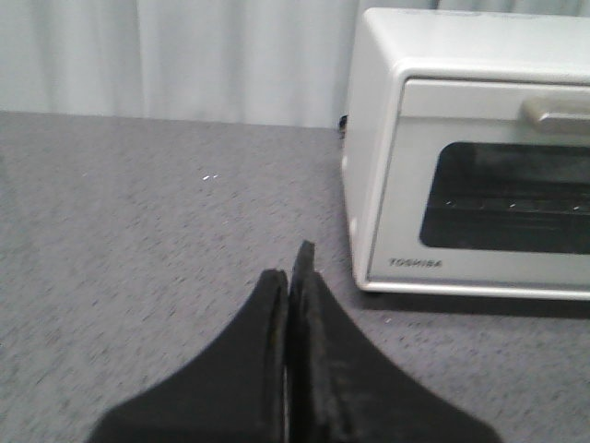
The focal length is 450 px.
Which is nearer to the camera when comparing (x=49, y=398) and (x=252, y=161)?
(x=49, y=398)

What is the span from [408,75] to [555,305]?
0.251m

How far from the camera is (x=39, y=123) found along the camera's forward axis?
0.681 meters

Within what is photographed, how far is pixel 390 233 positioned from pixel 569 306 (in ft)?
0.589

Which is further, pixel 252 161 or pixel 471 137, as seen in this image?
pixel 252 161

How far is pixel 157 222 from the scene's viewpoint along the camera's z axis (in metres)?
0.477

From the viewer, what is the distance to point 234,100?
27.32 inches

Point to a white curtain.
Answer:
[185,55]

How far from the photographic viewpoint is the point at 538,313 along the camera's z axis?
38.1 centimetres

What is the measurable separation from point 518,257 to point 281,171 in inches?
12.37

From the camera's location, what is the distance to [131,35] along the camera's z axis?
25.48 inches

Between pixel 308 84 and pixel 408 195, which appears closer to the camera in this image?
pixel 408 195

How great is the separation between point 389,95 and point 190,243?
253mm

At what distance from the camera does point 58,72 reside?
67.9 centimetres

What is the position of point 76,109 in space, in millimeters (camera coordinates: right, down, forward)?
(-341, -142, 707)

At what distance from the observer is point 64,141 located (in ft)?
2.076

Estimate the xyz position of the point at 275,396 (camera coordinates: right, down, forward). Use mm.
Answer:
(-3, 30, 71)

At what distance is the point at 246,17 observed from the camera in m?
0.632
